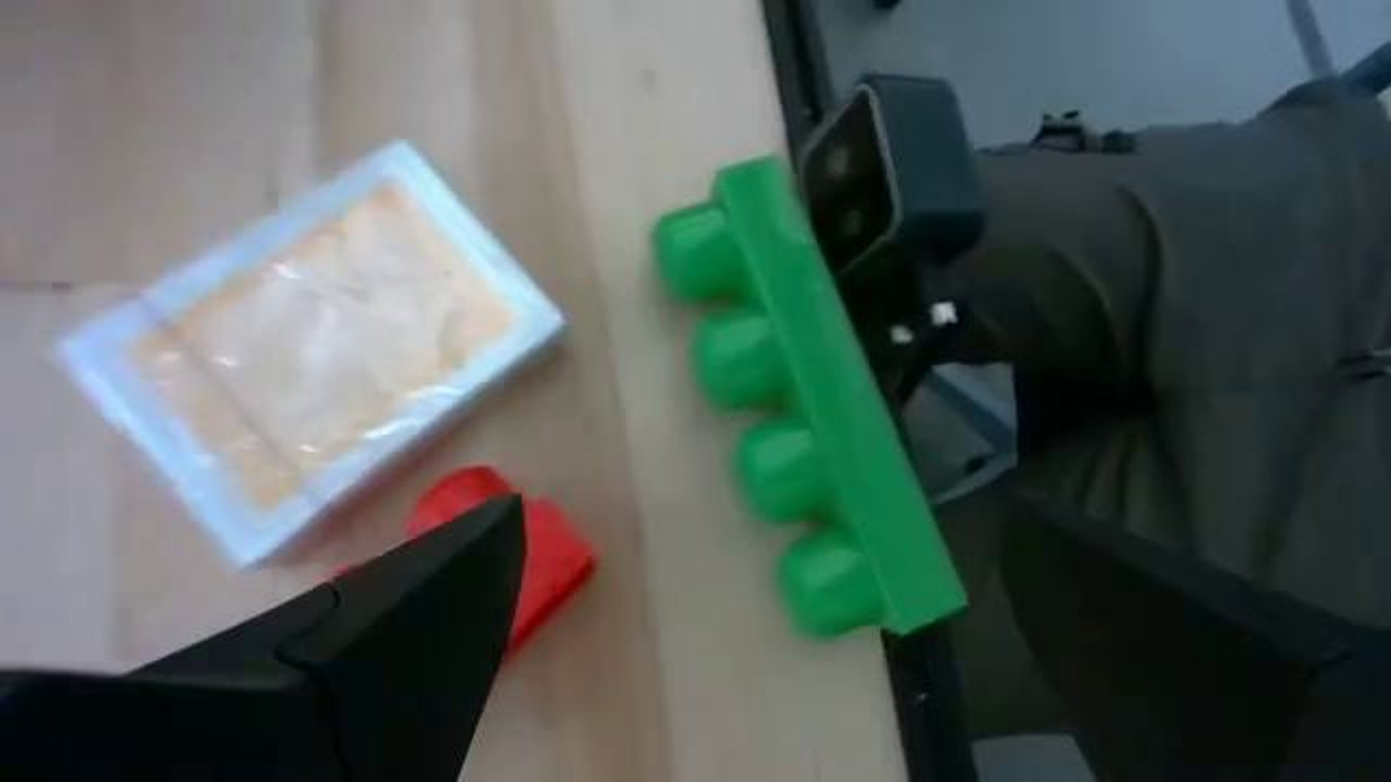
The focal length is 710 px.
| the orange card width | 4 inches. |
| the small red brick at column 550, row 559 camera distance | 6 inches. |
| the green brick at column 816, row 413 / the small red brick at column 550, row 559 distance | 3 inches. |
